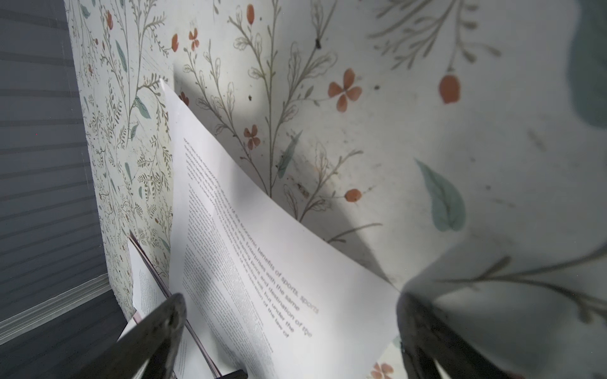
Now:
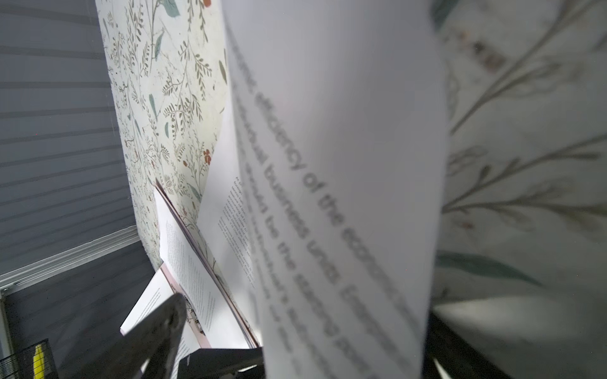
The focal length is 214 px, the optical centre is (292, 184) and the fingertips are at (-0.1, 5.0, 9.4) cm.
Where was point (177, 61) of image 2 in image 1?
[149, 146]
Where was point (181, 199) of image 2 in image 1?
[153, 250]
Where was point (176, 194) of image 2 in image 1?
[149, 245]
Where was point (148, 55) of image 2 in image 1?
[125, 135]
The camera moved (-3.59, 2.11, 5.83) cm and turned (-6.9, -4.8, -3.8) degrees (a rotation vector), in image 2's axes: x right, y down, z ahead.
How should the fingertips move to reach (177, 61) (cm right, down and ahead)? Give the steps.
Same point in image 1: (149, 146)
Lens distortion: small, but non-square pixels can throw off triangulation
Depth by eye: about 18.2 cm
Right of the camera: about -9.8 cm
Down from the camera: about -9.8 cm
From the fingertips = (right, down, depth) - fingertips = (-9.8, -9.8, 18.2) - (-0.1, 5.0, 9.4) = (-9.7, -14.8, 8.8) cm
If I closed now, would that point be between the fingertips? no
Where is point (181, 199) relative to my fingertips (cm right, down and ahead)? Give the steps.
Same point in image 1: (153, 250)
Lens distortion: small, but non-square pixels can throw off triangulation
Depth by eye: about 29.4 cm
Right of the camera: about -15.3 cm
Down from the camera: about 1.9 cm
From the fingertips = (right, down, depth) - fingertips = (-15.3, 1.9, 29.4) - (-0.1, 5.0, 9.4) = (-15.2, -3.1, 20.0) cm
If I closed now, would that point be between the fingertips? no
